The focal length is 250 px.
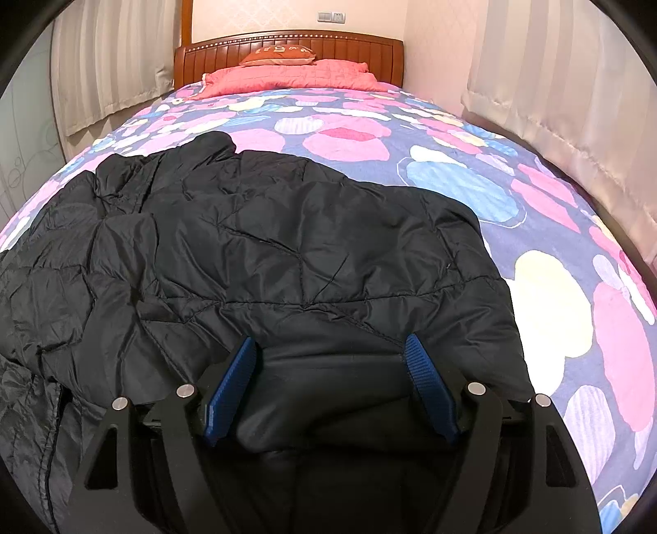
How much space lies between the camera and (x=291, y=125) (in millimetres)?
366

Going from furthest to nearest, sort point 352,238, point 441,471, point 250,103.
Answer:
1. point 250,103
2. point 352,238
3. point 441,471

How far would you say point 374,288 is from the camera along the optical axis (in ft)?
0.413

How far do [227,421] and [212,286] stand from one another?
0.248 feet

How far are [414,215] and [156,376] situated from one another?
0.567 ft

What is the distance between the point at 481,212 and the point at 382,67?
1542 millimetres

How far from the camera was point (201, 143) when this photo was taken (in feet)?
0.708

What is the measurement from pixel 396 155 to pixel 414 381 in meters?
0.289

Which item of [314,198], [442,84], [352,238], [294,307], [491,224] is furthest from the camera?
[442,84]

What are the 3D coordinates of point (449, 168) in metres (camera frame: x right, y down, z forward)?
(0.155, -0.141, 0.285)

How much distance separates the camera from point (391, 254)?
0.137m

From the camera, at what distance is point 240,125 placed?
37.7cm

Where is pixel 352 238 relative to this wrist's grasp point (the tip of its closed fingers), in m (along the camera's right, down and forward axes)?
(0.011, -0.058, 0.014)

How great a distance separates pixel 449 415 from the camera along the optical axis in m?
0.062

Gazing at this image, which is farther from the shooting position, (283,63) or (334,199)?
(283,63)

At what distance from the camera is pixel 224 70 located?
3.114 feet

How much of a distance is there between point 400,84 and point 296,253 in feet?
5.522

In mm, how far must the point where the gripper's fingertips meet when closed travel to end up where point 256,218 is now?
89

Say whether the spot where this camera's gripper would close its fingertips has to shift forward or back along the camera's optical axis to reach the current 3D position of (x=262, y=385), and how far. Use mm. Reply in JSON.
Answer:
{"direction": "back", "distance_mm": 33}

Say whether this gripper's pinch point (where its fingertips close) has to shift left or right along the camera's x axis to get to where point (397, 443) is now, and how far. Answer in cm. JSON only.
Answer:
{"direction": "right", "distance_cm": 2.5}

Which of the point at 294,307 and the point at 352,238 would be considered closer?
the point at 294,307

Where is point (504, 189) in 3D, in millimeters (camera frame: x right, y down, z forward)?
(230, -115, 264)

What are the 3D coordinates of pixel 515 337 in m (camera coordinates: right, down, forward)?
(0.098, 0.033, 0.104)

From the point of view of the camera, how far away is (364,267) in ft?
0.428

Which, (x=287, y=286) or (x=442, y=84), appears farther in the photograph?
(x=442, y=84)

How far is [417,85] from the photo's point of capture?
1049 mm

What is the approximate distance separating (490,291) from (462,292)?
0.060ft
